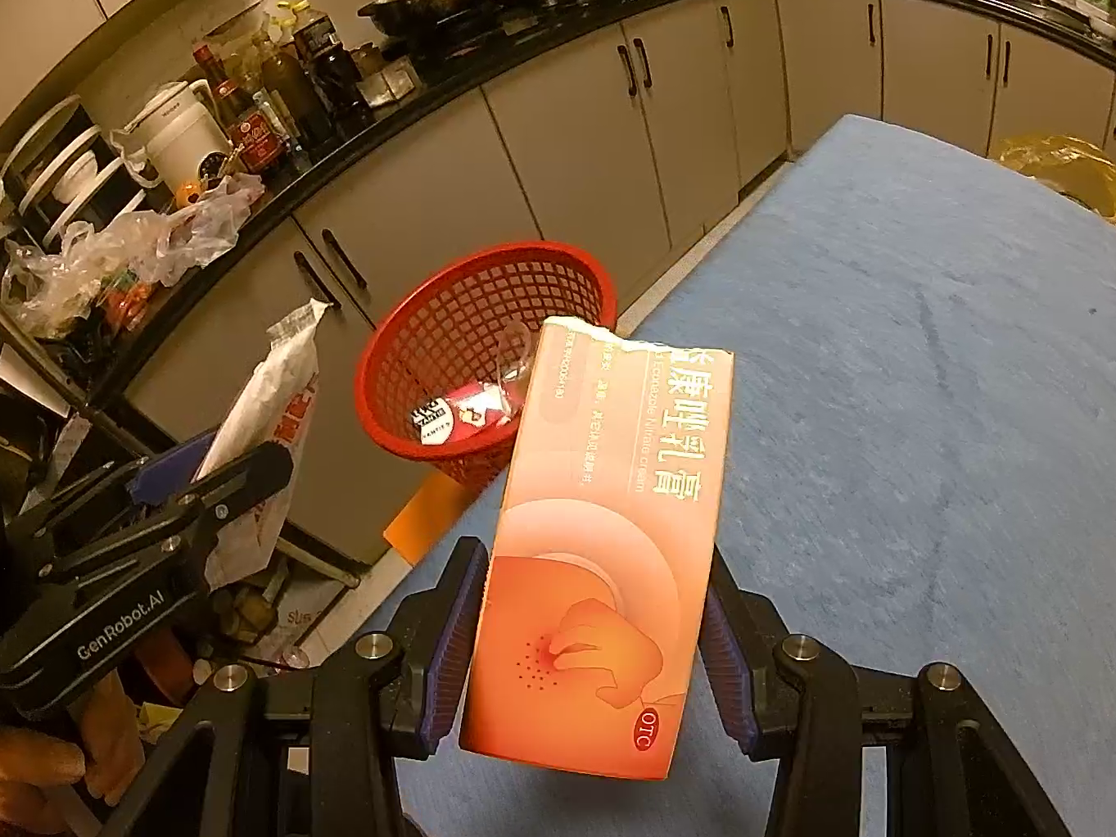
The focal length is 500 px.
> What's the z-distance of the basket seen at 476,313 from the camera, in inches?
17.5 in
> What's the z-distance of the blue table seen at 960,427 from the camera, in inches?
8.8 in
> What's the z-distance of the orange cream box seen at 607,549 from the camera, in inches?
4.0 in
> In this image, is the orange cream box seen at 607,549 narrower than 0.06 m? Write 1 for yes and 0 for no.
1
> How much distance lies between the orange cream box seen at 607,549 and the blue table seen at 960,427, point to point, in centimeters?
24.1 cm
